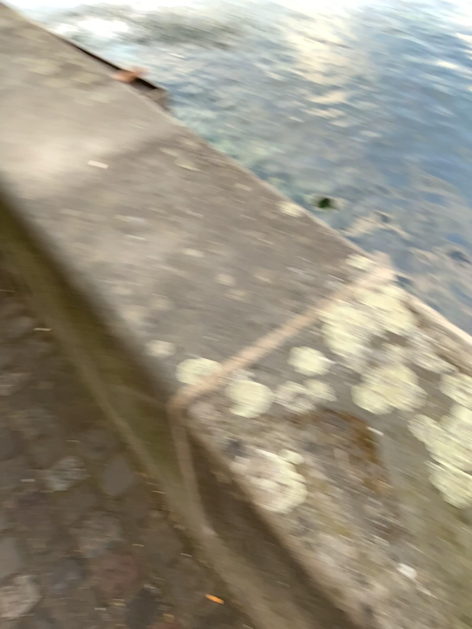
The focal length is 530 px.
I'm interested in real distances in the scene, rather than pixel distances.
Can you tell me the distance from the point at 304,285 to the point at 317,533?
0.40 metres

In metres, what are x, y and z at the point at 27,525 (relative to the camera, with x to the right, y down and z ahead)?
(-0.52, 0.53, 1.32)

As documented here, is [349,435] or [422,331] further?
[422,331]

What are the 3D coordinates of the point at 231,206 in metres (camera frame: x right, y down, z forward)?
(-0.01, -0.21, 1.02)

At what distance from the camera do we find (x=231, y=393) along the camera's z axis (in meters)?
0.74

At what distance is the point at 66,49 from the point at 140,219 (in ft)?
2.84

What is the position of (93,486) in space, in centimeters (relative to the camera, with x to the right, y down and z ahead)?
(-37, 45, 137)

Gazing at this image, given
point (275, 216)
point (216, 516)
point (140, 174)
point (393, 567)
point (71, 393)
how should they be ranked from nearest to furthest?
point (393, 567) → point (216, 516) → point (275, 216) → point (140, 174) → point (71, 393)

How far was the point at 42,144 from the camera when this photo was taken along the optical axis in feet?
3.96

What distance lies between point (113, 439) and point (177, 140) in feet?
2.66

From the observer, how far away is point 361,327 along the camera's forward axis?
0.81 metres

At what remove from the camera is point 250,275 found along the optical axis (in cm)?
89

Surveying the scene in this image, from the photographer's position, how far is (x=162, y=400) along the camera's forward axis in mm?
764

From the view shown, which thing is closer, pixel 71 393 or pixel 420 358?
pixel 420 358

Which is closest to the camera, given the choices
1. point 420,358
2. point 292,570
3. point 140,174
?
point 292,570

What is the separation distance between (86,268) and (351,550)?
61 cm

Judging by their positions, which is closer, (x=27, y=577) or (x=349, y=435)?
(x=349, y=435)

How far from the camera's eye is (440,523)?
60cm

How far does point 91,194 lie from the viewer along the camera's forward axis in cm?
107

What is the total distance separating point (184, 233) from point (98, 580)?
83cm

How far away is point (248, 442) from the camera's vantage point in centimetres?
68

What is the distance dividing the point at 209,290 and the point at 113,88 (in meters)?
0.79

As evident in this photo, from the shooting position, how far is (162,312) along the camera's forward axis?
84cm
